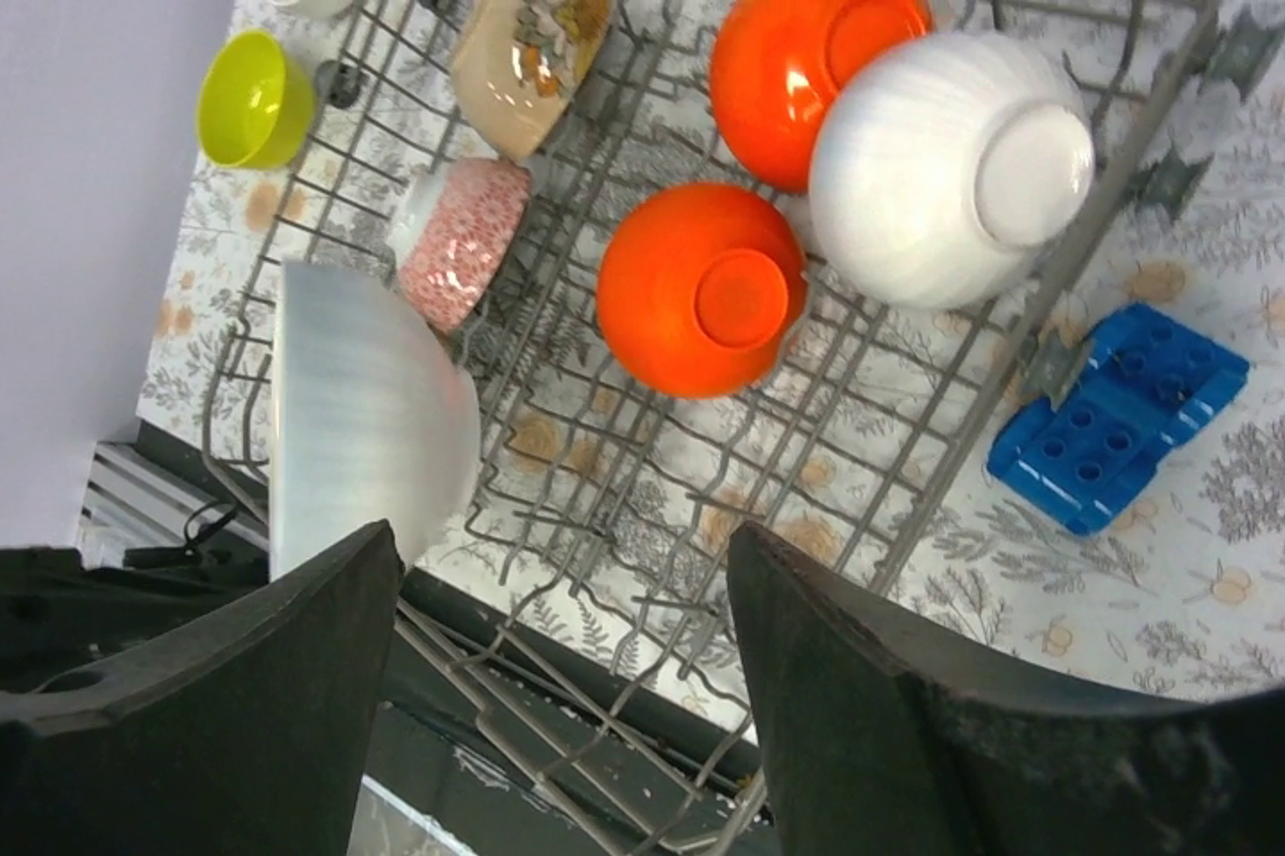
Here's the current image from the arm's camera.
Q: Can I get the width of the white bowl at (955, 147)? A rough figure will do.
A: about 10 cm
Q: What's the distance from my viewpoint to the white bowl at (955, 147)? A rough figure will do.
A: about 29 cm
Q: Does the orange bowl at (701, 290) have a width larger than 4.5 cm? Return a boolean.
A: true
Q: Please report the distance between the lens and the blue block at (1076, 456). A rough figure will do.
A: about 32 cm
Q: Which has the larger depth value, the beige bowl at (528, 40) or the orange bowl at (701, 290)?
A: the beige bowl
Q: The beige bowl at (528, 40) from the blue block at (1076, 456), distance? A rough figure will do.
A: about 34 cm
